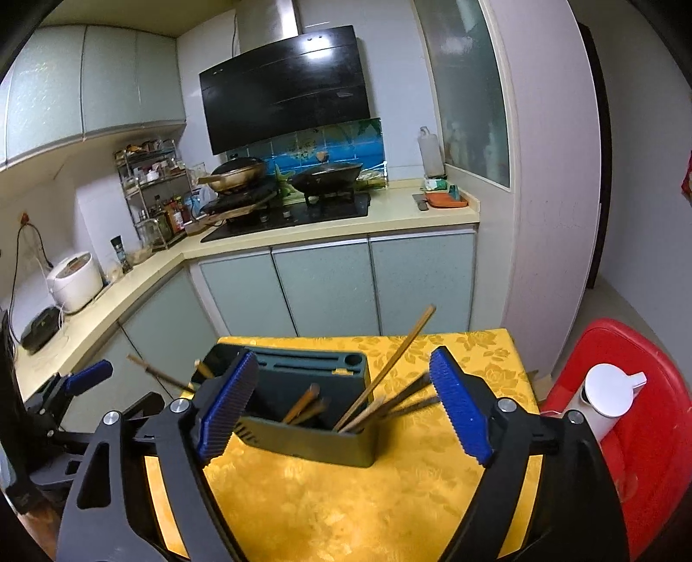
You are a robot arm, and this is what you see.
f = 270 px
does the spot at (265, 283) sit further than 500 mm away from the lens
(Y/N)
Y
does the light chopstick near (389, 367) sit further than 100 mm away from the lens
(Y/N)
Y
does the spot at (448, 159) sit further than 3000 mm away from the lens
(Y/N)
N
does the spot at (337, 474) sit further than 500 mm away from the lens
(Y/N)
N
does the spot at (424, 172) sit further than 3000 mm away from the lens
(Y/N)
N
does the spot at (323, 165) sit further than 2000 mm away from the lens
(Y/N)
N
